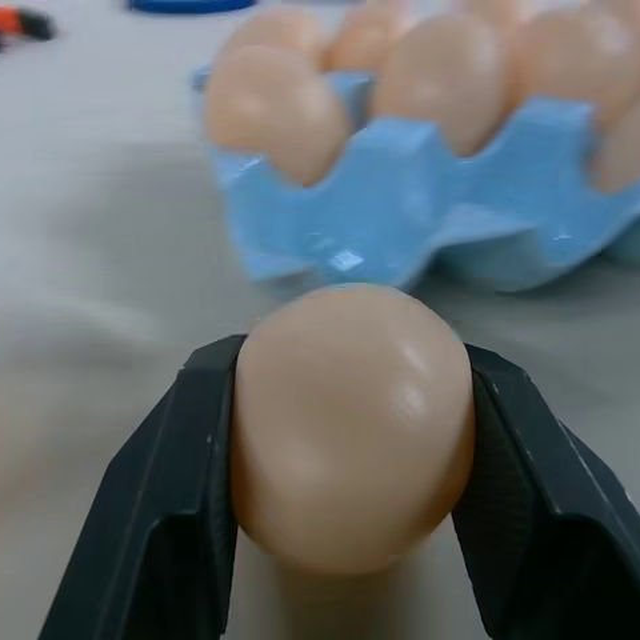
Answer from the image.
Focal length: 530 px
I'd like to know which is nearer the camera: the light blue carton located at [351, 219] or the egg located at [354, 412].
The egg
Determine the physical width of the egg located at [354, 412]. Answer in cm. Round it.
3 cm
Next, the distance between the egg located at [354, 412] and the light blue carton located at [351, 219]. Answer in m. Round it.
0.07 m
